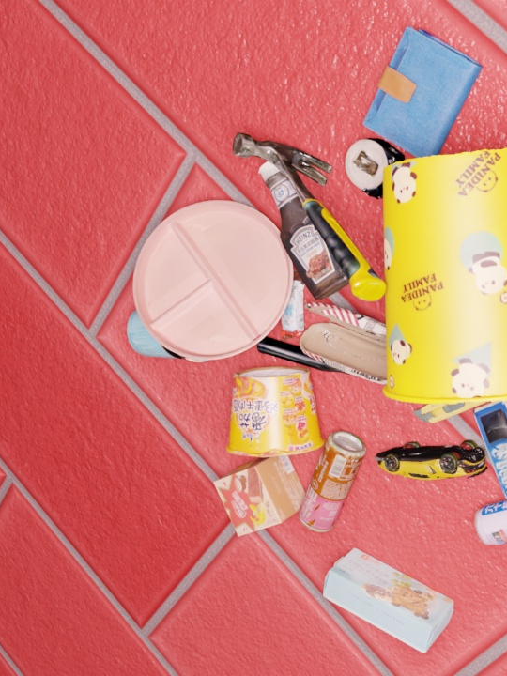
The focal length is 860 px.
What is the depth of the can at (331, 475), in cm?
123.5
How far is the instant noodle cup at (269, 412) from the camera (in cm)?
121.4
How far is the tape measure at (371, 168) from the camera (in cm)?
109.3
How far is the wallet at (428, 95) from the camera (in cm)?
103.7
